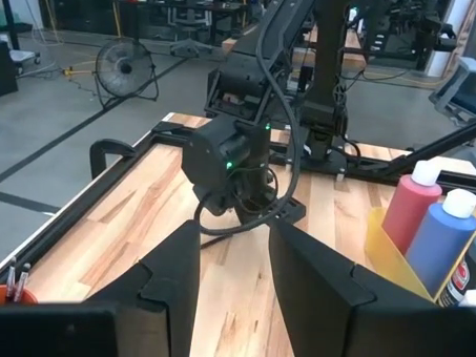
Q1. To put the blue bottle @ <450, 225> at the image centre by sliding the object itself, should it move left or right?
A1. left

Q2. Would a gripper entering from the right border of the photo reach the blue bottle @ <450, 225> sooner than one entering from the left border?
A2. yes

